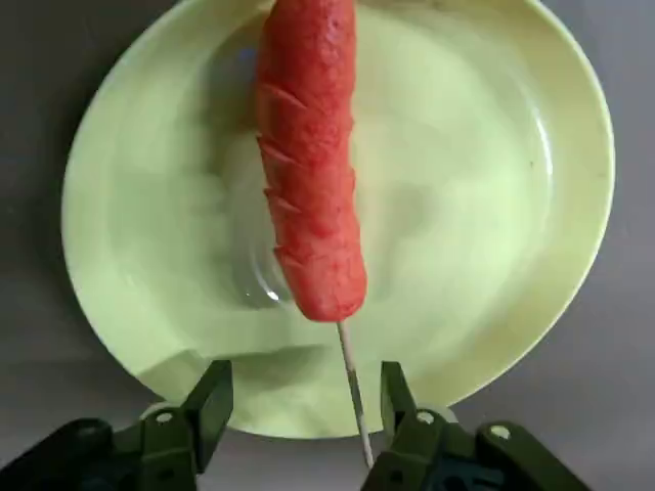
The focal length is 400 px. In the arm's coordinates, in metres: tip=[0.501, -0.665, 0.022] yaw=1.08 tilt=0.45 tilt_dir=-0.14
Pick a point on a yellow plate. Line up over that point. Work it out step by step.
Yellow plate: at (491, 204)
Where the gripper would land: (302, 341)
Error right in the image ≈ 0.077 m
Error up in the image ≈ 0.059 m
Image right, in the arm's axes = (cos(yaw), sin(yaw)) = (cos(1.08), sin(1.08)) = (0.471, 0.882)
Image up, in the arm's axes = (-sin(yaw), cos(yaw)) = (-0.882, 0.471)
Move = error right × image right + error up × image up = 0.077 × (0.471, 0.882) + 0.059 × (-0.882, 0.471) = (-0.016, 0.096) m
Goal = tip + move = (0.501, -0.665) + (-0.016, 0.096) = (0.485, -0.569) m
Length of the move = √((-0.016)² + 0.096²) = 0.097 m
Lined up before moving (within 0.02 m)? 0.097 ≥ 0.02, so no
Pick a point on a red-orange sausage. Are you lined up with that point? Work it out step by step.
Red-orange sausage: at (306, 152)
Where the gripper would land: (302, 341)
Error right in the image ≈ 0.003 m
Error up in the image ≈ 0.091 m
Image right, in the arm's axes = (cos(yaw), sin(yaw)) = (cos(1.08), sin(1.08)) = (0.471, 0.882)
Image up, in the arm's axes = (-sin(yaw), cos(yaw)) = (-0.882, 0.471)
Move = error right × image right + error up × image up = 0.003 × (0.471, 0.882) + 0.091 × (-0.882, 0.471) = (-0.079, 0.046) m
Goal = tip + move = (0.501, -0.665) + (-0.079, 0.046) = (0.422, -0.619) m
Length of the move = √((-0.079)² + 0.046²) = 0.091 m
Lined up (within 0.02 m)? 0.091 ≥ 0.02, so no
